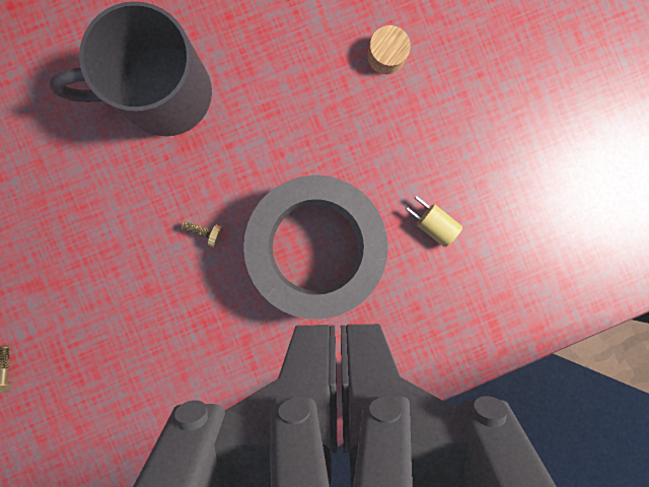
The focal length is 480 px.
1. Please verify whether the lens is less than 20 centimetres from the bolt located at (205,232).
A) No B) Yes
A) No
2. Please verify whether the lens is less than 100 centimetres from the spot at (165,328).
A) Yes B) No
A) Yes
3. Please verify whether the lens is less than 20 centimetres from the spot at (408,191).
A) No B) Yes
A) No
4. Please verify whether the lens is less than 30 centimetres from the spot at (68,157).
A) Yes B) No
B) No
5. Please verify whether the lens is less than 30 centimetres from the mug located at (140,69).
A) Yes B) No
B) No
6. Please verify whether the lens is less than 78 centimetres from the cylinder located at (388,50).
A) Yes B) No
A) Yes
